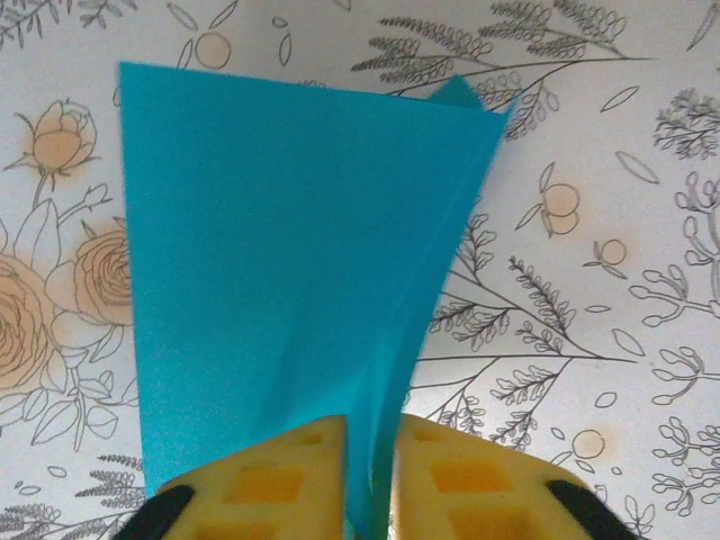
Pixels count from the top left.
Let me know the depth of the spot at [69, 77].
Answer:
Looks like 11.4 cm.
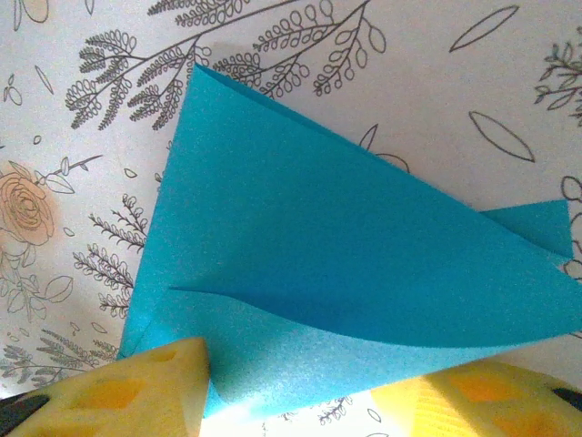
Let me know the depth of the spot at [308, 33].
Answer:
Looks like 7.0 cm.
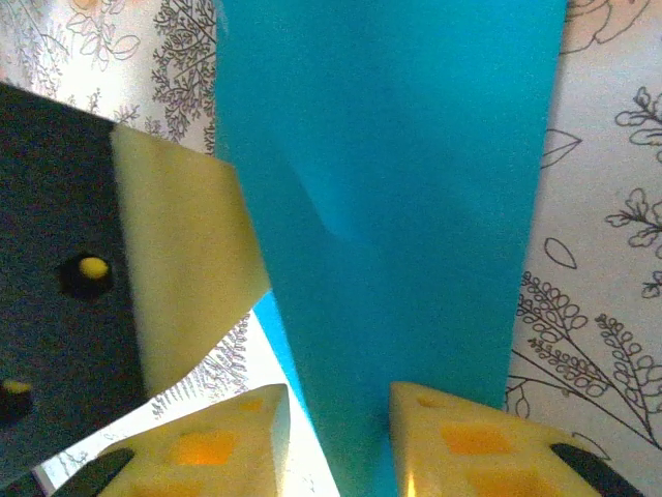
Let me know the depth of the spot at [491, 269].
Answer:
Looks like 8.1 cm.
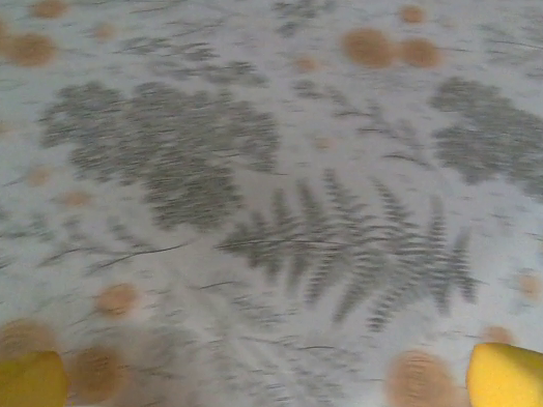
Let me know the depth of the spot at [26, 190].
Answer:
Looks like 23.8 cm.
